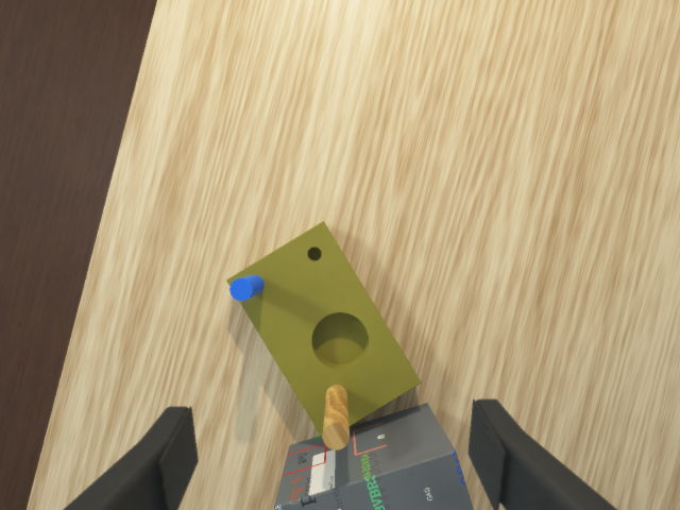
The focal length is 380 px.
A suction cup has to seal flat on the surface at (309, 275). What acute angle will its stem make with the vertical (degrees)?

0

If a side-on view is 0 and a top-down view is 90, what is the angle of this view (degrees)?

90

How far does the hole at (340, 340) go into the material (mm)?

11

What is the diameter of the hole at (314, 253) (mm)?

10

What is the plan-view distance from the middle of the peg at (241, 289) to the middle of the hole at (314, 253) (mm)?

45

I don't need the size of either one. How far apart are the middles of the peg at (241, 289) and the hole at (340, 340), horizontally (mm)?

69

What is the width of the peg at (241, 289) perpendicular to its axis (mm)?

13

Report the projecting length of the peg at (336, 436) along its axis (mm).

58

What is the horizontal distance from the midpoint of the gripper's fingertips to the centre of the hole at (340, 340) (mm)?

8

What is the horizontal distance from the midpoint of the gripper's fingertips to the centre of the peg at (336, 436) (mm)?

29

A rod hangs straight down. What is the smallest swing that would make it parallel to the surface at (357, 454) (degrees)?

0

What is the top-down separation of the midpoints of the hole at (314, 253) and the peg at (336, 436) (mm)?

96

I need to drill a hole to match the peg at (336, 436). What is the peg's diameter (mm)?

14

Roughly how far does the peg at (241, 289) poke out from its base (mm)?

35

